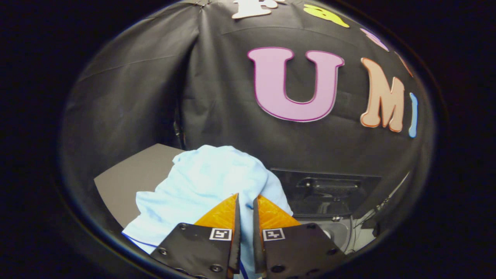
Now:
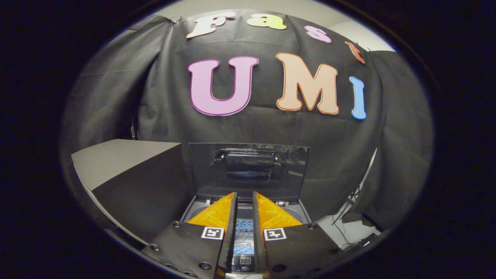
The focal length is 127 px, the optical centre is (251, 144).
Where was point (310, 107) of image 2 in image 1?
[384, 124]
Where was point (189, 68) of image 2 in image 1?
[249, 55]
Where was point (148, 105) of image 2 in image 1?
[194, 99]
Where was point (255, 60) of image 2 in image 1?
[340, 60]
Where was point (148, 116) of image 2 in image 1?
[196, 112]
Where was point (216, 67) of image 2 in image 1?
[290, 58]
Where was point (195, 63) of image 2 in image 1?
[259, 50]
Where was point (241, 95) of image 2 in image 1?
[323, 100]
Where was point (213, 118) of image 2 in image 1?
[285, 122]
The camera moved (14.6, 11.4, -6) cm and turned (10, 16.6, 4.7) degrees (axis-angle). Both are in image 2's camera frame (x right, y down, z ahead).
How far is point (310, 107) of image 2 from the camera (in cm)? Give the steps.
In image 1: (384, 124)
Lens distortion: too large to triangulate
Depth ≈ 46.8 cm
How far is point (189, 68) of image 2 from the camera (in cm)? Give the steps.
In image 1: (249, 55)
Lens distortion: too large to triangulate
Depth ≈ 42.8 cm
